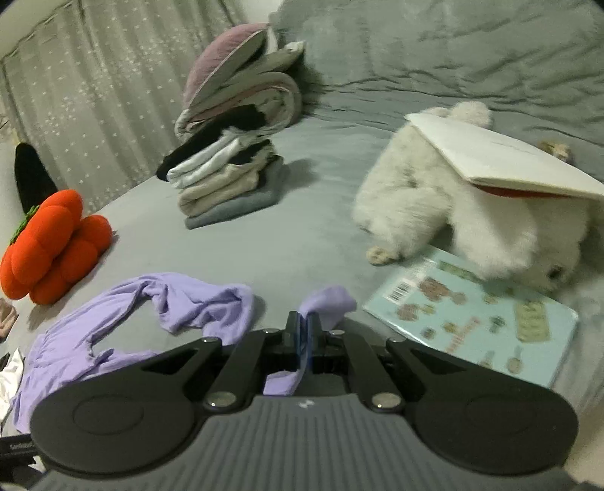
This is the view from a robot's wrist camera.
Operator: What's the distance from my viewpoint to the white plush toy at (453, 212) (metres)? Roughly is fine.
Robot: 0.19m
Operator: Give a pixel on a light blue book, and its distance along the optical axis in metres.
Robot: (491, 325), 0.16m
